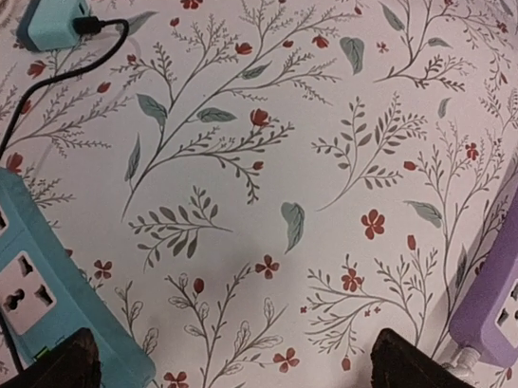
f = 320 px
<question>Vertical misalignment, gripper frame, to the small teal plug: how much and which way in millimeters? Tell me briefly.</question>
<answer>Estimate: 110 mm up.</answer>
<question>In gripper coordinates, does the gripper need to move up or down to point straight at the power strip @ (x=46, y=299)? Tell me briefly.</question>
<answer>The gripper should go down.</answer>
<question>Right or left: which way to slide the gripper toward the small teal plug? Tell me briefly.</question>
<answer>From what I can see, left.</answer>
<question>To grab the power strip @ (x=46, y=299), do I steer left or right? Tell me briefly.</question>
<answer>I'm going with left.</answer>
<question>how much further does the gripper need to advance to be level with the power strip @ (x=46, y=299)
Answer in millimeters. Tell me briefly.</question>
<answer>Roughly 38 mm ahead of the tips.</answer>
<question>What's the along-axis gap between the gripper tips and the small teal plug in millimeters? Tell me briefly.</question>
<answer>Roughly 146 mm.</answer>
